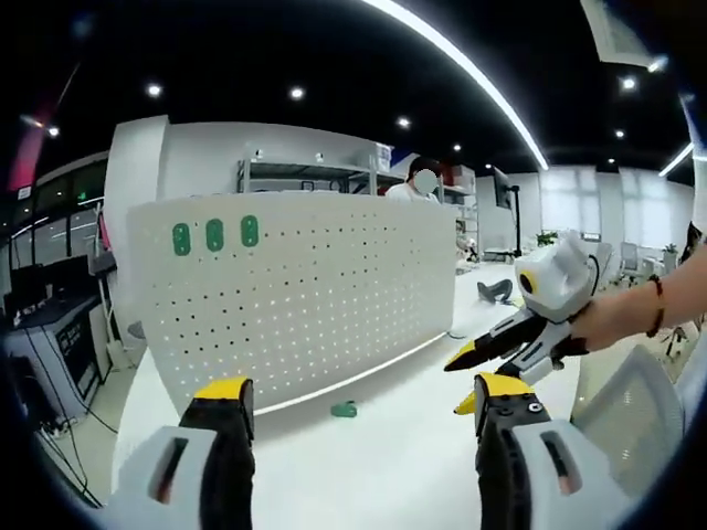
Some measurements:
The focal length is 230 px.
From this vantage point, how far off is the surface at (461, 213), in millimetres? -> About 4072 mm.
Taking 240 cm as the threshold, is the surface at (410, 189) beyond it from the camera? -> no
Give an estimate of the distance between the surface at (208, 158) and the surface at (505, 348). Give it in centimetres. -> approx 297.9 cm
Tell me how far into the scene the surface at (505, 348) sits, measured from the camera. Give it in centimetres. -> Its depth is about 22.0 cm.
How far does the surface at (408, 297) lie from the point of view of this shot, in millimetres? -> 520 mm, roughly.
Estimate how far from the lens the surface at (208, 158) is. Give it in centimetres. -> Looks like 204.4 cm.
